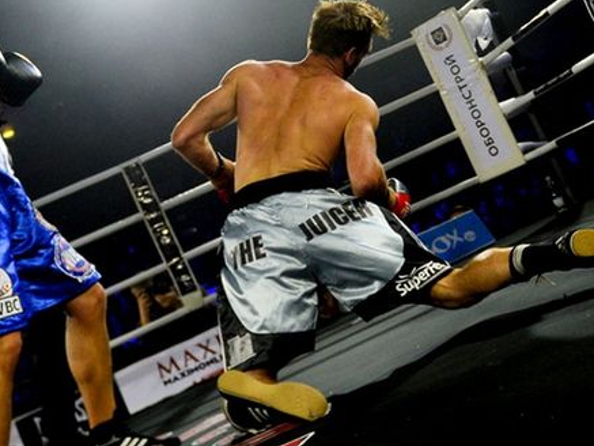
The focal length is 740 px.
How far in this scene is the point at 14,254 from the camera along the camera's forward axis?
5.59 feet

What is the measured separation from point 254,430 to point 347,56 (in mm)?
933

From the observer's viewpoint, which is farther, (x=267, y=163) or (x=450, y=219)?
(x=450, y=219)

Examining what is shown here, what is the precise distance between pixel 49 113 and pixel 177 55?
156cm

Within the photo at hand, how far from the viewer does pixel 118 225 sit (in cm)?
322

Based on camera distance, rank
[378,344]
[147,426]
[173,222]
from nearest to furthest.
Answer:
[378,344], [147,426], [173,222]

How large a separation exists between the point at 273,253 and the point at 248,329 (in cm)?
17

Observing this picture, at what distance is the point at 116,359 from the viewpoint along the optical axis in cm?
417

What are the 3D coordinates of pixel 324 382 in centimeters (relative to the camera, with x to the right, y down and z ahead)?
(7, 40, 187)

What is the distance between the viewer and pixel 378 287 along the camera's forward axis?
5.20 feet

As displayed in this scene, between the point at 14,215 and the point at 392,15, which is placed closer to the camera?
the point at 14,215

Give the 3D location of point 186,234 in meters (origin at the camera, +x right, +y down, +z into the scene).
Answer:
(-1.00, 0.11, 6.69)

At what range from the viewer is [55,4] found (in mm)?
6611

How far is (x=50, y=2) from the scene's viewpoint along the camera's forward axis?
655 centimetres

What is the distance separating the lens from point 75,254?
1.86m

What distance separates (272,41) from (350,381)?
686 cm

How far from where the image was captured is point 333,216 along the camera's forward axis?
1.62 meters

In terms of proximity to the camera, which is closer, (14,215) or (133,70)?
(14,215)

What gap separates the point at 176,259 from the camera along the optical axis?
3.18m

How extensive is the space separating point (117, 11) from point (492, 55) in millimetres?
5028

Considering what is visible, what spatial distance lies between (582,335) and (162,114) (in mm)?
7285

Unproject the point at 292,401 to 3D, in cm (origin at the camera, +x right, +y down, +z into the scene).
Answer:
(-1, 33, 138)

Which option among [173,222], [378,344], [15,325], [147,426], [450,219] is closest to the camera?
[15,325]
